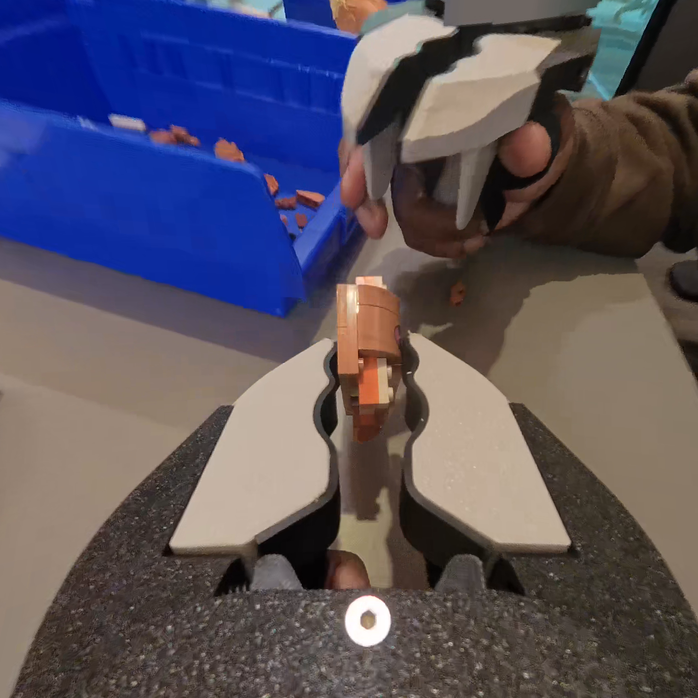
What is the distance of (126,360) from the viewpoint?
0.718ft

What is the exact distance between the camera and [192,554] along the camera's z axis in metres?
0.062

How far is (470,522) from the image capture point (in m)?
0.063

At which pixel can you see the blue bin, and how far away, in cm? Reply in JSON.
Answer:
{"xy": [131, 213], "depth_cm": 20.6}

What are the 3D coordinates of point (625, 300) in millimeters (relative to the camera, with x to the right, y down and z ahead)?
(215, -37, 275)

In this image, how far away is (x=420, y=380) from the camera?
0.331 ft

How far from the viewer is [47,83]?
0.337 metres

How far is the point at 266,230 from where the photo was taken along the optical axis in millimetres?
180

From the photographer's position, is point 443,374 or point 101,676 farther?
point 443,374

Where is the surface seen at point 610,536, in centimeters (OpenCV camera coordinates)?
(4.5, 3.2, 5.9)

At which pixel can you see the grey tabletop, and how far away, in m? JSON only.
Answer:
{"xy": [551, 405], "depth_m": 0.212}

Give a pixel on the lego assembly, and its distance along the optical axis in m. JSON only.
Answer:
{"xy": [367, 347], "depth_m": 0.120}

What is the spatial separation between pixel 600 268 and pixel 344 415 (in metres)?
0.255

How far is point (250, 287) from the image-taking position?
0.224m

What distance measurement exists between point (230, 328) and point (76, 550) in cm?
13.2

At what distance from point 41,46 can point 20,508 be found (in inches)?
14.29

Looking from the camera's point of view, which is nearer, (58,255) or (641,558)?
(641,558)

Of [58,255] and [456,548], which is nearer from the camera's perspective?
[456,548]

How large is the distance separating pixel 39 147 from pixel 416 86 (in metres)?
0.175

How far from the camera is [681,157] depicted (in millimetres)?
276
